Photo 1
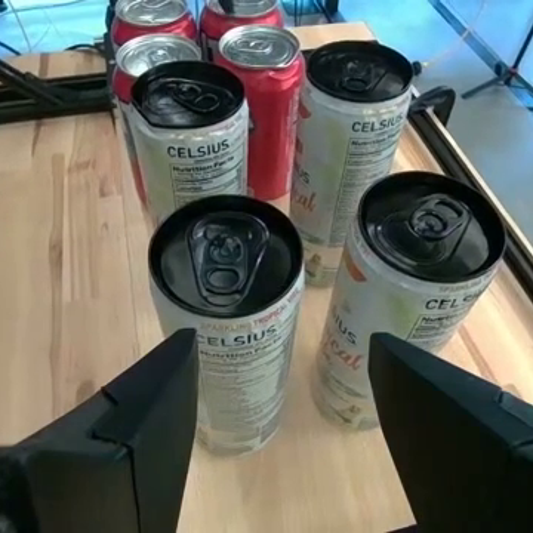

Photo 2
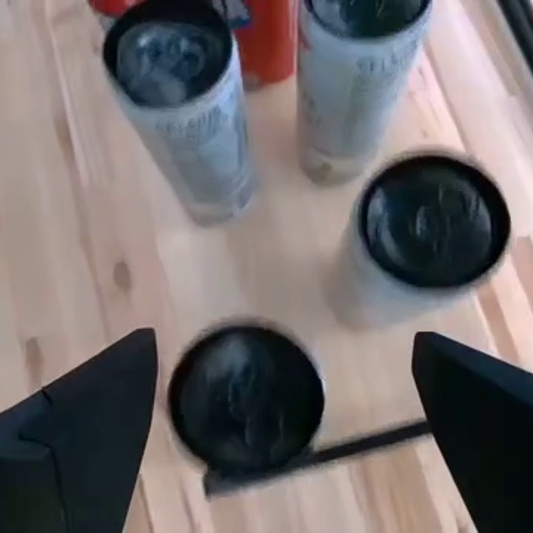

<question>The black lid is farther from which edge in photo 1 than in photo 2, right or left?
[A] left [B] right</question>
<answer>B</answer>
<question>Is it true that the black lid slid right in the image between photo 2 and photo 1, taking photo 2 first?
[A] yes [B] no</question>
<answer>B</answer>
